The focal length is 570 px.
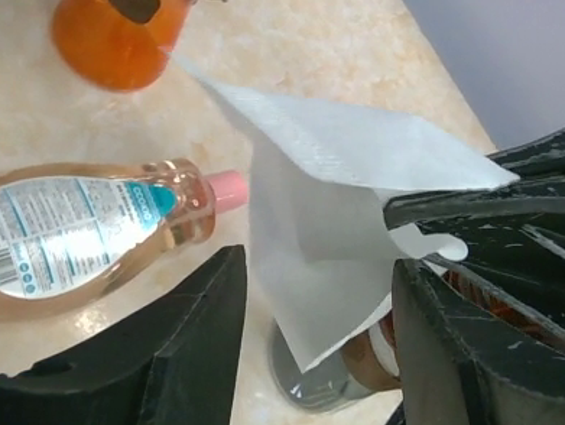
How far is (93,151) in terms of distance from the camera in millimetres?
412

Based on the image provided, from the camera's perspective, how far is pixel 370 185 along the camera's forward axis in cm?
13.4

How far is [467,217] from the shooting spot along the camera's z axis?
5.37 inches

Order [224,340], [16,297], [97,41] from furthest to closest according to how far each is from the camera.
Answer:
[97,41] > [16,297] > [224,340]

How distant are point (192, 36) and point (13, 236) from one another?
0.266 meters

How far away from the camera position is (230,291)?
12.6 cm

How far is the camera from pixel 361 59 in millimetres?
643

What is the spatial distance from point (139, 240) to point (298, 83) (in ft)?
0.904

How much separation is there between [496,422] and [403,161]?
8.2 cm

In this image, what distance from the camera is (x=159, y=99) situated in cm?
46.1

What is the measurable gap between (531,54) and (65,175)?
627mm

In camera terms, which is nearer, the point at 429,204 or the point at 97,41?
the point at 429,204

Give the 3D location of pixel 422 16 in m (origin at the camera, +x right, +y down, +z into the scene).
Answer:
(0.203, -0.284, 0.797)

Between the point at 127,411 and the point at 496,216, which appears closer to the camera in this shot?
the point at 127,411

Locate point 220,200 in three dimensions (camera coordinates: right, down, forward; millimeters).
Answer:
(-45, -9, 413)

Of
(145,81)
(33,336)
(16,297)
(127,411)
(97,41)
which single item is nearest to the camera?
(127,411)

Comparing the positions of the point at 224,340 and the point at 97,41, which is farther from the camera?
the point at 97,41

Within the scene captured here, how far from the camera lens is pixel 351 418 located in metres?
0.465

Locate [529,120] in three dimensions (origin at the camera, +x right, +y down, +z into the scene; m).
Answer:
(0.345, -0.128, 0.765)

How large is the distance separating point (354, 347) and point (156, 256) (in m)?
0.143

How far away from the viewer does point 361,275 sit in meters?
0.159

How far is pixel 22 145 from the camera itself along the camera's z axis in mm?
384

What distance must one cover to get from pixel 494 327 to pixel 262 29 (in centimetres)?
51.5
